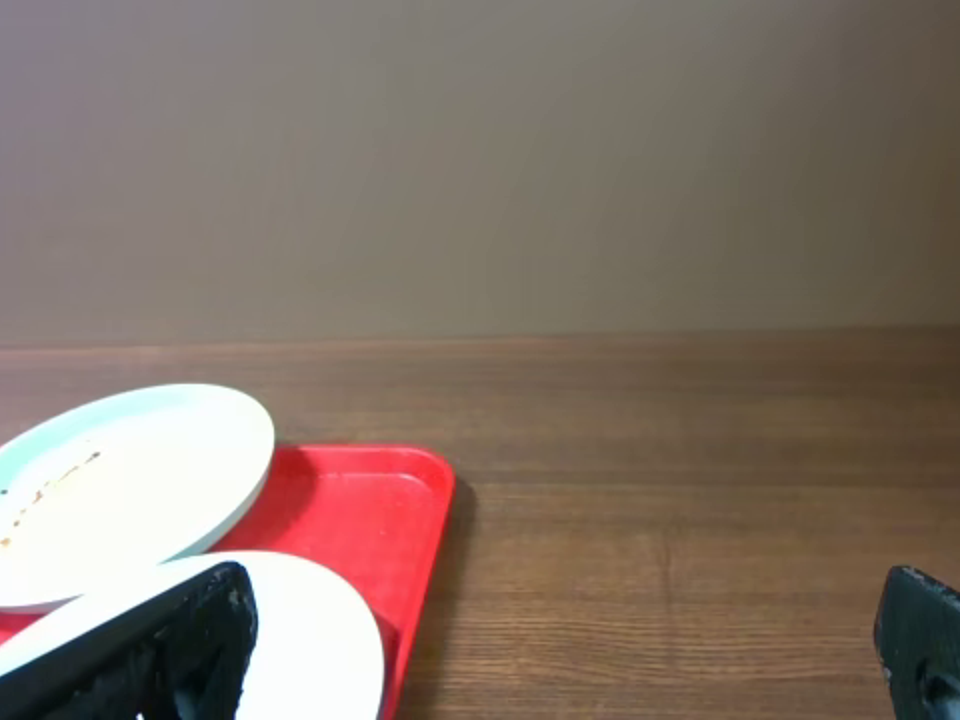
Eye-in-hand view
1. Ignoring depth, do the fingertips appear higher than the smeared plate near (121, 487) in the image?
No.
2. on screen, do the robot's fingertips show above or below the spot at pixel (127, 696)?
In the camera image, the robot's fingertips are above the spot at pixel (127, 696).
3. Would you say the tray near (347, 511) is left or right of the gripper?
Compared with the jaws, the tray near (347, 511) is off to the left.
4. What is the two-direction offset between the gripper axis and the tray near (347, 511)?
The alignment correction needed for the tray near (347, 511) in gripper coordinates is 135 mm left and 178 mm down.
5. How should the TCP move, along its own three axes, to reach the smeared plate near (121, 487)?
Using the gripper's own axes, the move from the fingertips to the smeared plate near (121, 487) is 285 mm left, 174 mm down and 264 mm forward.
